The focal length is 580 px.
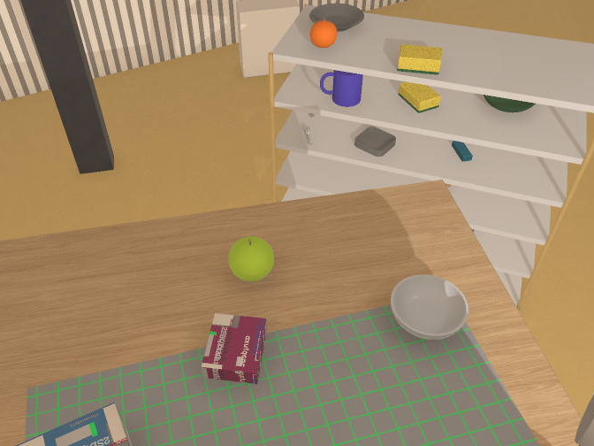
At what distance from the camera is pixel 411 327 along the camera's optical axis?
0.738 m

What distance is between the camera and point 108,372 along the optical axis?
28.48 inches

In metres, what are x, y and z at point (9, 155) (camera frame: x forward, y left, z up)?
(2.402, 1.221, 0.287)

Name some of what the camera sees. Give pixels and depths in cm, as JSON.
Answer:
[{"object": "bowl", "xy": [429, 306], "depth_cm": 79.7}, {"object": "box", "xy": [234, 349], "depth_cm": 71.9}]

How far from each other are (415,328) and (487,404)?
0.125m

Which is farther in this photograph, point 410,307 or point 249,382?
point 410,307

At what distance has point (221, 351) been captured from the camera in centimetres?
71.6

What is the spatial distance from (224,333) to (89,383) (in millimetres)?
179

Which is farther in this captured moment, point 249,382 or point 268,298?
point 268,298

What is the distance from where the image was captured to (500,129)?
152.6 centimetres

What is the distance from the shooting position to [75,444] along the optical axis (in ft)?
1.957

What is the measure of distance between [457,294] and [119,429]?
1.490 feet

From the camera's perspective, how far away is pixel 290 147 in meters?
1.715

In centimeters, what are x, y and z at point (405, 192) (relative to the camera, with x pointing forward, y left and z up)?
(96.4, -17.7, 5.0)

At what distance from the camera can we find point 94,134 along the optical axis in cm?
219.8

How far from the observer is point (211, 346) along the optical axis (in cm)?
72.1

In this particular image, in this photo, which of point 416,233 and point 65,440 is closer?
point 65,440

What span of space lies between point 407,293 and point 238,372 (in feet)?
0.847
